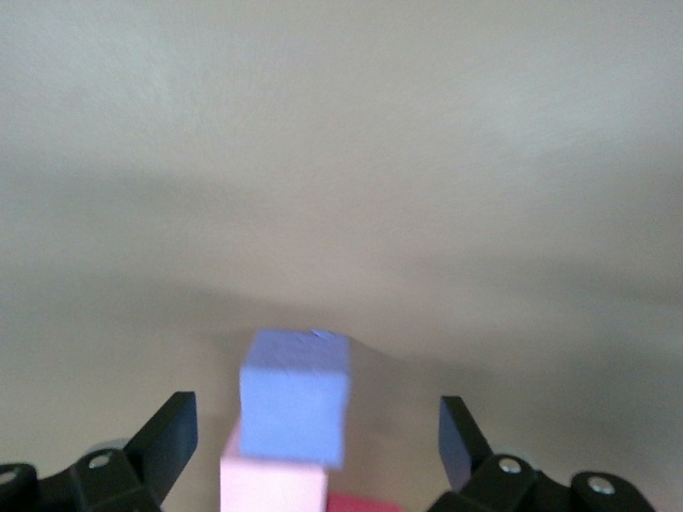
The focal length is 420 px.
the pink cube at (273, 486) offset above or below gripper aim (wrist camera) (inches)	3.4 down
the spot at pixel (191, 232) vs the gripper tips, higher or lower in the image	higher
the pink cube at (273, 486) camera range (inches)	10.1
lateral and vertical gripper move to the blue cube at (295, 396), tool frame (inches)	0.7 left / 0.9 down
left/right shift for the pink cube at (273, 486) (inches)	1.3 left
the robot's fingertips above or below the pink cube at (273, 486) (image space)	above
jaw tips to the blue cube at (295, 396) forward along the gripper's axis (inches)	3.0
